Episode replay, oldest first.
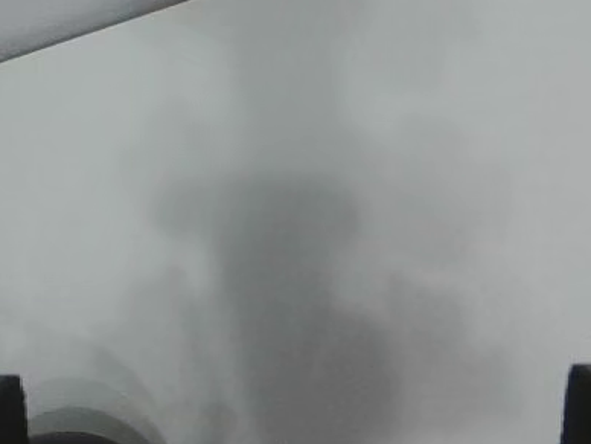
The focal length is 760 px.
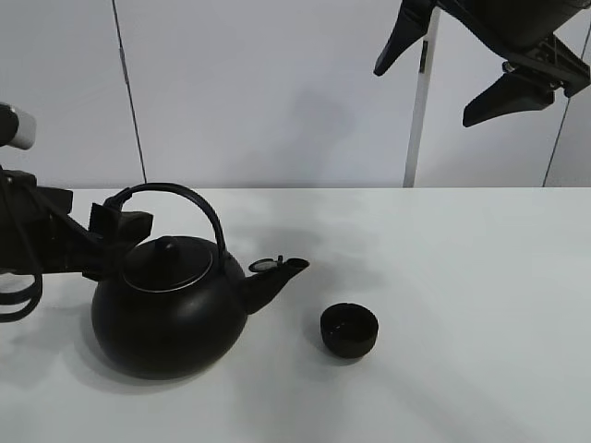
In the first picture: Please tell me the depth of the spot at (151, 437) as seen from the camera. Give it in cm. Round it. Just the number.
39
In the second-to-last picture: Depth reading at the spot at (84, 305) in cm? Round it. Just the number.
43
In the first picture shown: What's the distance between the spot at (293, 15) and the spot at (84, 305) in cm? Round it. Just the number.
20
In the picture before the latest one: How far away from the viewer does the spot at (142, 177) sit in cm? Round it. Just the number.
43
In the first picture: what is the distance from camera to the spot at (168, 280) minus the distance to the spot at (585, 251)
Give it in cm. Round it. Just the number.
8
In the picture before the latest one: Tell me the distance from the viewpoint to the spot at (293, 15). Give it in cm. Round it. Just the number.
41
